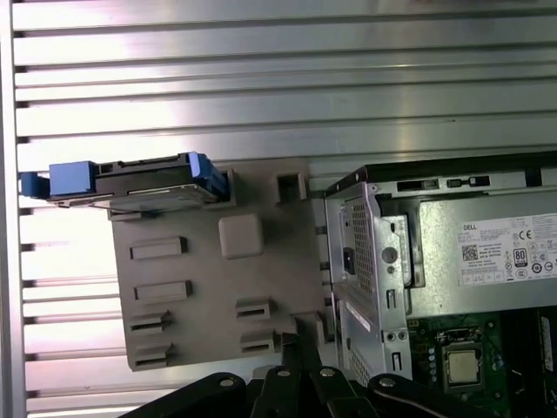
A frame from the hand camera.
Prompt: Find the disk and give the pixel. It may not be in the frame, in which case answer 'N/A'.
Response: 140,182

Prompt: Based on this photo, what's the distance between the spot at pixel 468,99 and the spot at pixel 505,111, in centimeters? Number only.
Response: 4.5

Prompt: Calculate the distance from the spot at pixel 102,307 to the spot at pixel 188,310. (in centimeters) Number only.
Response: 9.7

Prompt: Find the holder plate. Give the pixel, then the depth in centimeters. It may not be in the frame, in which case answer 'N/A'.
Response: 218,288, 37.0 cm

